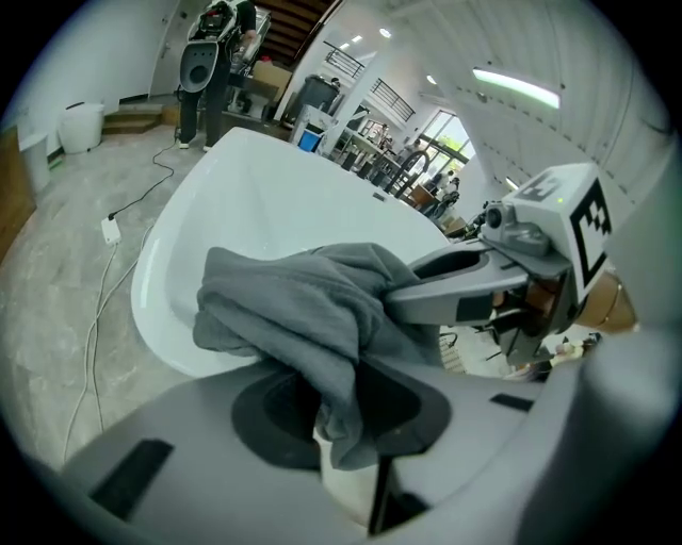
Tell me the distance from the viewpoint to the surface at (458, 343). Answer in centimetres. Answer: 139 cm
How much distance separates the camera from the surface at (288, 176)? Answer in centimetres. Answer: 57 cm
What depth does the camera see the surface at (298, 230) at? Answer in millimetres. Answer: 759 mm
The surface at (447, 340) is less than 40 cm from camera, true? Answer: no
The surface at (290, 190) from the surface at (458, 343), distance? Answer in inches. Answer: 79 in
